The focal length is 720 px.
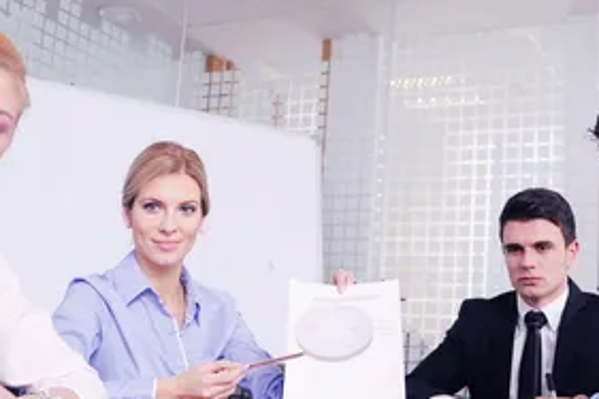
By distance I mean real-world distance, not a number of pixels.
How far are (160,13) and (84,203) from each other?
4.74 ft

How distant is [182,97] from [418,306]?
1.87 m

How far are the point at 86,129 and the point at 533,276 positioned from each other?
6.48 feet

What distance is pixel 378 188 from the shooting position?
14.7 ft

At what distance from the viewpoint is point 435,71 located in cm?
458

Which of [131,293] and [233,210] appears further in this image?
[233,210]

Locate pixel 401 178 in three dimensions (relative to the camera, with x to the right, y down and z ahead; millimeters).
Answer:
(655, -133, 4535)

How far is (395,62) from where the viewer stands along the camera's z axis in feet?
15.2

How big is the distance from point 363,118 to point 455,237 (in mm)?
973

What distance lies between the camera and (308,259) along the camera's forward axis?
12.1ft

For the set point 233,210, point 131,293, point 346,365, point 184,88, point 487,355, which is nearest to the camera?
point 346,365

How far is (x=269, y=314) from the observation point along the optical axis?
351 cm

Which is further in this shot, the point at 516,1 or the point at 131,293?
the point at 516,1

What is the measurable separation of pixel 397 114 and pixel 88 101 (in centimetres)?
204

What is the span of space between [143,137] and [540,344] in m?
1.94

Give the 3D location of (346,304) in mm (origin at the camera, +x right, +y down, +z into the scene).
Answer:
(123, 268, 1837)

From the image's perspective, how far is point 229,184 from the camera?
352cm

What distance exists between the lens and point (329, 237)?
4623mm

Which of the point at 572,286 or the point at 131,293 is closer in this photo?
the point at 131,293

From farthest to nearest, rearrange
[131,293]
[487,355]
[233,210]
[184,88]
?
1. [184,88]
2. [233,210]
3. [487,355]
4. [131,293]

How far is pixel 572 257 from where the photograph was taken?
114 inches

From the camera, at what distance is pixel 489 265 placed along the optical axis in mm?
4252

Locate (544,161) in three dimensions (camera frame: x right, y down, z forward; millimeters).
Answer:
(1477, -231, 4229)
